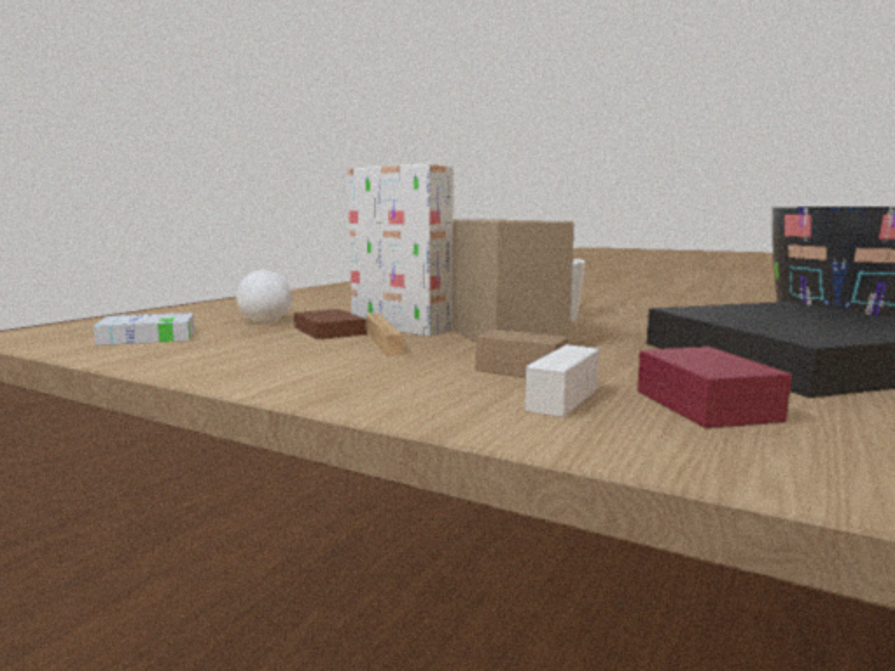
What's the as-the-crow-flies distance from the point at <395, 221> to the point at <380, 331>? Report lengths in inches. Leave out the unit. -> 4.9
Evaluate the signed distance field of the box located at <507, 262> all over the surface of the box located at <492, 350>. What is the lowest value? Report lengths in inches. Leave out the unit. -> 1.0
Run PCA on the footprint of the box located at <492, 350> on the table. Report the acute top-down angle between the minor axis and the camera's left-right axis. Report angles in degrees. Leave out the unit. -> 61
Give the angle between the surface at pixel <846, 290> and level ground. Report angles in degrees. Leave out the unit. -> 80
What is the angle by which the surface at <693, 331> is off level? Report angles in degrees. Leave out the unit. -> 90
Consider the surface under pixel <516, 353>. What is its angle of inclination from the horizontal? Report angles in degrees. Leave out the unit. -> 90
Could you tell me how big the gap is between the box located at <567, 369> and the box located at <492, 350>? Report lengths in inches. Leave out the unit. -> 0.4
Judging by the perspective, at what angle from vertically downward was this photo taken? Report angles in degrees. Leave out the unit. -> 79
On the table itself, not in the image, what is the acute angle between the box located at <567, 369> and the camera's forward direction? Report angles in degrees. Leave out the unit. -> 30
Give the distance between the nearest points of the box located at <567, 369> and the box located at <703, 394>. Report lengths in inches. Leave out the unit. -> 1.0
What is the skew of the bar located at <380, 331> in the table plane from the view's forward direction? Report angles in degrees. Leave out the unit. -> 16
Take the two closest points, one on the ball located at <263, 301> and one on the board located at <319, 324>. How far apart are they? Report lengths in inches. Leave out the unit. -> 0.8
